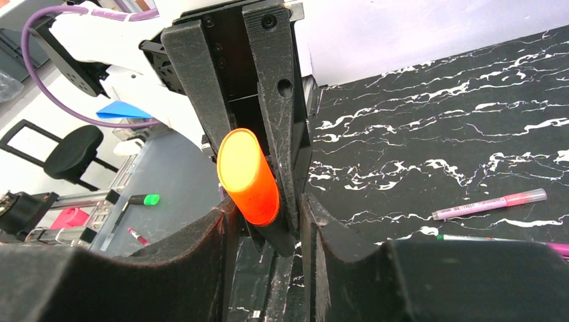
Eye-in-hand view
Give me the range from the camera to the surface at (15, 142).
The surface at (15, 142) sits about 54.6 inches away.
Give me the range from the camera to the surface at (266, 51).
The surface at (266, 51) sits about 5.8 inches away.
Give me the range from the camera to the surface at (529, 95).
The surface at (529, 95) sits about 16.4 inches away.
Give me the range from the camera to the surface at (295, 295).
The surface at (295, 295) sits about 15.3 inches away.
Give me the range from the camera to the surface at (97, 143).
The surface at (97, 143) sits about 56.3 inches away.
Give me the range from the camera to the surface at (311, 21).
The surface at (311, 21) sits about 23.1 inches away.
